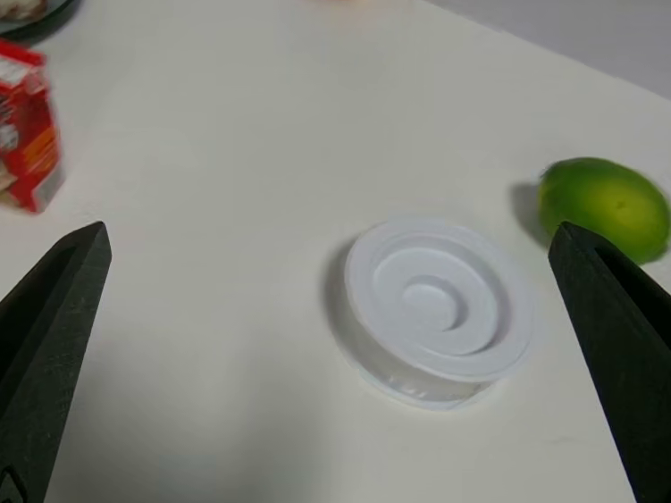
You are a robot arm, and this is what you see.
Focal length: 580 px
Input: From where this photo was taken, how far away is point (415, 222)? Answer in a sentence.
Output: From where the picture was taken, point (415, 222) is about 13.9 inches away.
Input: Range to point (54, 45)? Answer in a sentence.
Output: Measured from the camera, point (54, 45) is 16.6 inches away.
Input: How far back from point (123, 268) is point (157, 118) along the optical axis? Answer in a sentence.
Output: Subtracting the depth of point (123, 268) from that of point (157, 118) gives 3.5 inches.
Input: Estimate depth: point (452, 440). Answer in a sentence.
Output: The photo places point (452, 440) at a depth of 12.0 inches.
Input: What is the distance between the camera and point (514, 246)? Answer in a sentence.
Output: In camera coordinates, point (514, 246) has a depth of 16.5 inches.
